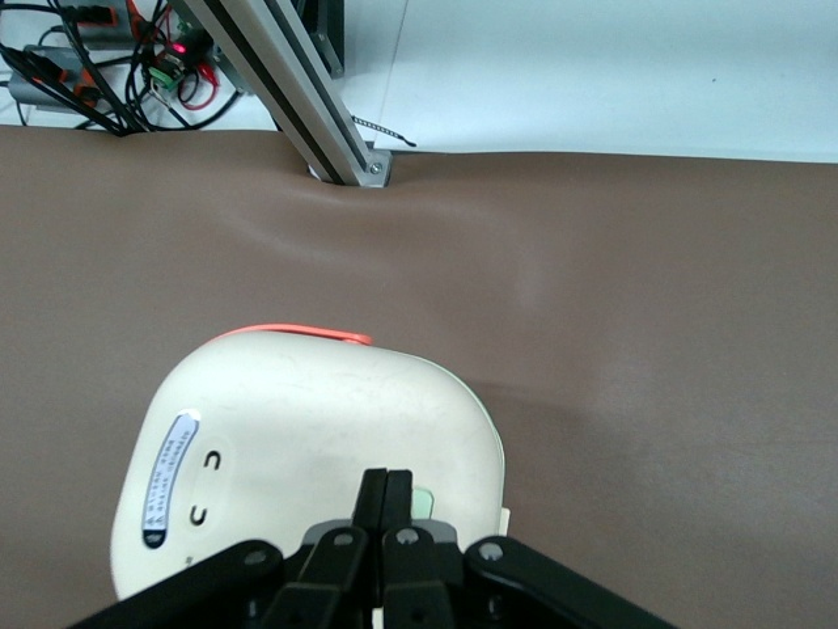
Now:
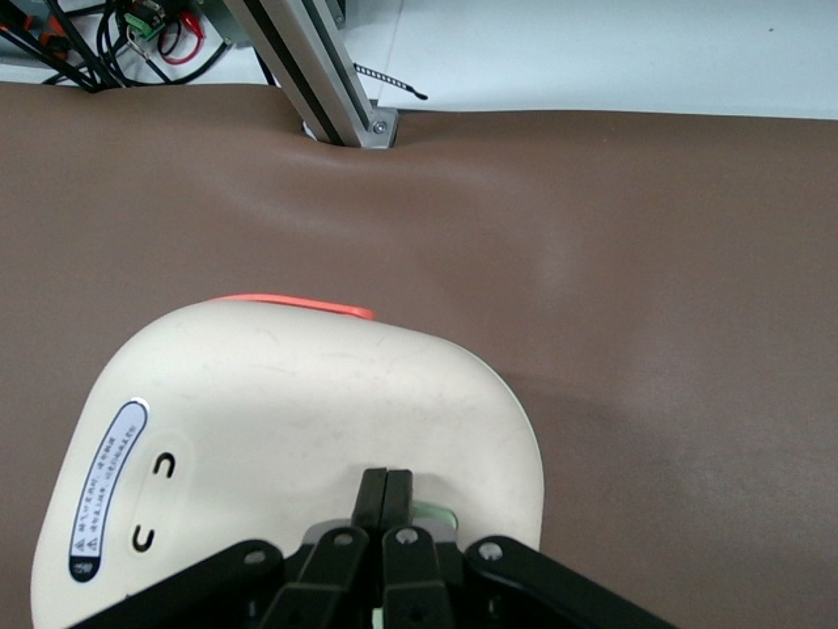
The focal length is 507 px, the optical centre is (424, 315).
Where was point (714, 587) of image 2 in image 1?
[662, 561]
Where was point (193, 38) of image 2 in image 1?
[209, 86]
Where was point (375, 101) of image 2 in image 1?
[371, 143]
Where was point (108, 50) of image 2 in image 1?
[134, 98]
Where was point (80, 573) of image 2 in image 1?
[151, 542]
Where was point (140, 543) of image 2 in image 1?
[196, 519]
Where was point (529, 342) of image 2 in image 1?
[507, 356]
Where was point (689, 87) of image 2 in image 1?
[644, 130]
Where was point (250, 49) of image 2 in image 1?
[259, 99]
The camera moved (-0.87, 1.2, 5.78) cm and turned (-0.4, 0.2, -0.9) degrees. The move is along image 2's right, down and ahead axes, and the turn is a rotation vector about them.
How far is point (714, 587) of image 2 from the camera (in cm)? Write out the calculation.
Same point in image 1: (662, 561)
Lens distortion: small
Without the rotation = (662, 561) rotated by (0.4, -0.2, 0.9) degrees = (655, 560)
Parallax in x = 655 - 714 = -59 px
Pixels from centre = 655 - 424 = 231 px
Depth = (focal length × move right - pixels from centre × move ahead) / parallax = (507 × (-0.87) - 231 × 5.78) / (-59) = (-441.09 - 1335.18) / (-59) = -1776.27 / (-59) = 30.1 cm
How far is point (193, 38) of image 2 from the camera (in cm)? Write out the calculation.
Same point in image 1: (209, 86)
Lens distortion: small
Without the rotation = (209, 86) rotated by (0.4, -0.2, 0.9) degrees = (210, 78)
Parallax in y = 78 - 38 = 40 px
Pixels from centre = 78 - 315 = -237 px
Depth = (focal length × move down - pixels from centre × move ahead) / parallax = (507 × 1.2 - (-237) × 5.78) / 40 = (608.4 - (-1369.86)) / 40 = 1978.26 / 40 = 49.5 cm
